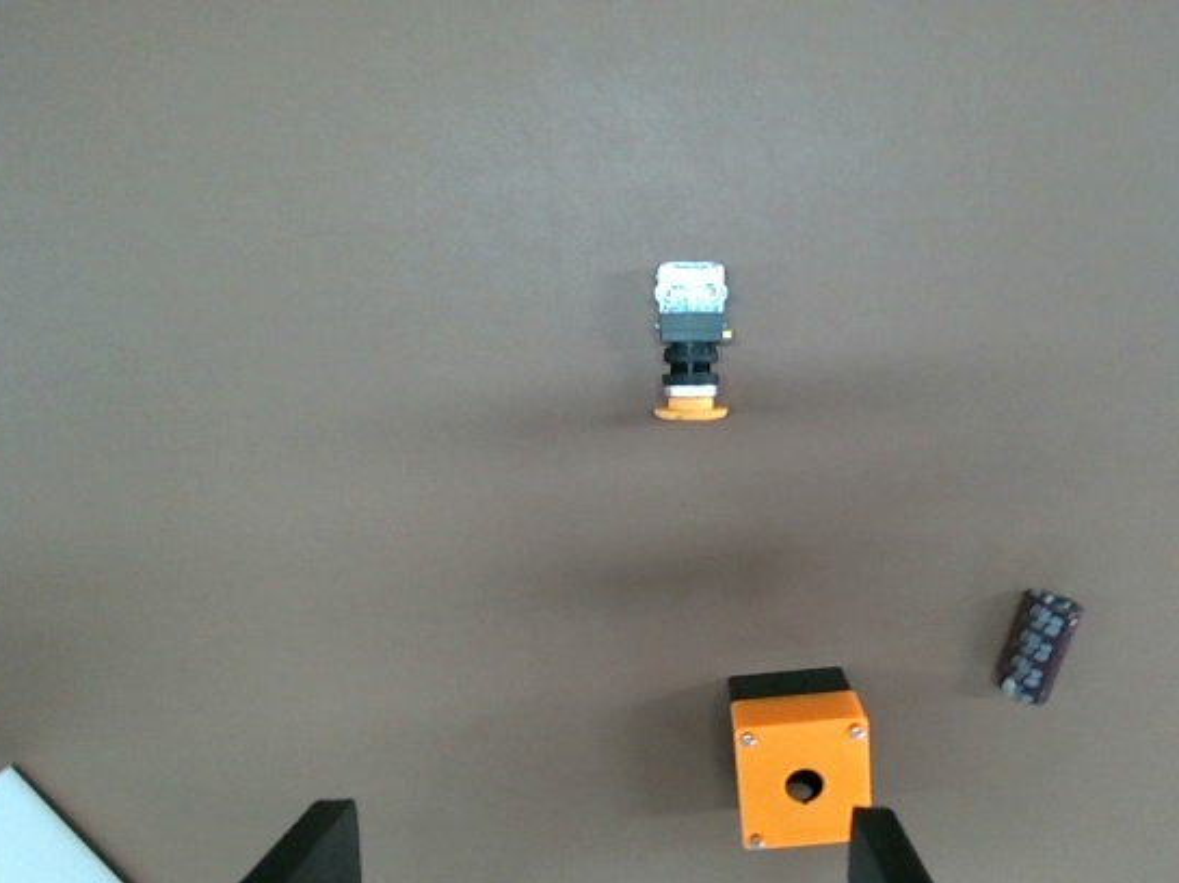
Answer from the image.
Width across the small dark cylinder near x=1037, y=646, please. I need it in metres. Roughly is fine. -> For the small dark cylinder near x=1037, y=646, the width is 0.03 m.
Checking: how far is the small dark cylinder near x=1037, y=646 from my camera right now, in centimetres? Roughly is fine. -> In camera coordinates, the small dark cylinder near x=1037, y=646 has a depth of 48 cm.
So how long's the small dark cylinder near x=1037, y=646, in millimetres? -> End to end, the small dark cylinder near x=1037, y=646 spans about 67 mm.
